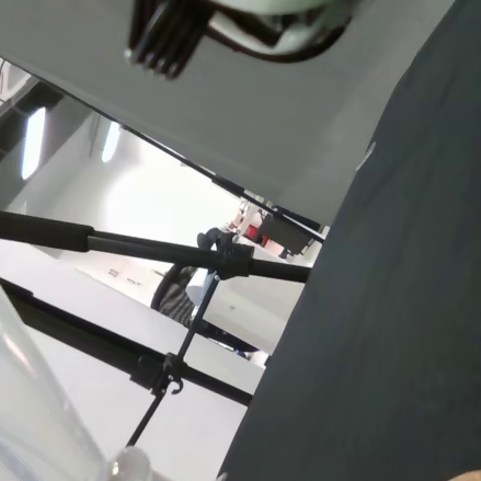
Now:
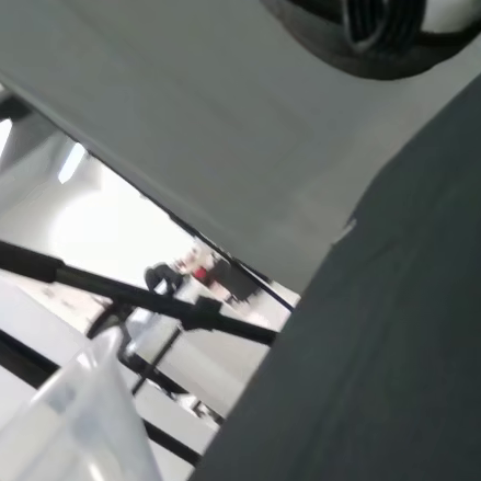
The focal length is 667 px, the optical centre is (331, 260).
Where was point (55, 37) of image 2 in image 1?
[61, 13]
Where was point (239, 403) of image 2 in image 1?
[284, 335]
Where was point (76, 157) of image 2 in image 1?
[114, 135]
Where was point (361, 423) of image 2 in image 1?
[382, 334]
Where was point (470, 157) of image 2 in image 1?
[477, 50]
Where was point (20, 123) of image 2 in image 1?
[54, 109]
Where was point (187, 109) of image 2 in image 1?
[201, 62]
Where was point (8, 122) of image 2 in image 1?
[43, 110]
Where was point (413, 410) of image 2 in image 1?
[427, 311]
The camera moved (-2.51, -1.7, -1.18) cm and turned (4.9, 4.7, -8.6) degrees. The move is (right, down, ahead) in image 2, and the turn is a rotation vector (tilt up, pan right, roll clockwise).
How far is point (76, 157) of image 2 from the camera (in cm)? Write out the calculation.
Same point in image 1: (114, 135)
Lens distortion: small
Without the rotation = (114, 135) rotated by (-4.9, -4.7, 8.6) degrees = (73, 155)
Shift in x = 73 − 76 = -3 px, too small to triangulate
Depth by eye ≈ 515.1 cm
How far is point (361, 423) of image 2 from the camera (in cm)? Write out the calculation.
Same point in image 1: (382, 334)
Lens distortion: small
Without the rotation = (382, 334) rotated by (-4.9, -4.7, 8.6) degrees = (312, 395)
Shift in x = 312 − 361 = -49 px
Pixels from centre = 312 − 331 = -19 px
Depth = (focal length × move right − pixels from centre × move ahead) / shift = (667 × (-2.51) − (-19) × (-1.18)) / (-49) = (-1674.17 − 22.42) / (-49) = -1696.59 / (-49) = 34.6 cm
